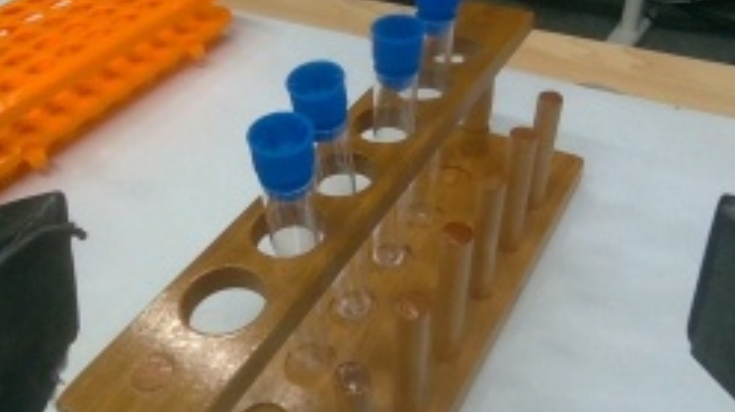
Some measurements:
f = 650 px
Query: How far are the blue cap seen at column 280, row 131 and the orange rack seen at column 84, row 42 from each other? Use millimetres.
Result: About 272 millimetres.
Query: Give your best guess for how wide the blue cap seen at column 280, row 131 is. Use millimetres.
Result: About 14 millimetres.
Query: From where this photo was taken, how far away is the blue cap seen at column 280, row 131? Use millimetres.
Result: About 162 millimetres.
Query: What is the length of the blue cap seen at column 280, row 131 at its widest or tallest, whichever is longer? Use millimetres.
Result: About 21 millimetres.
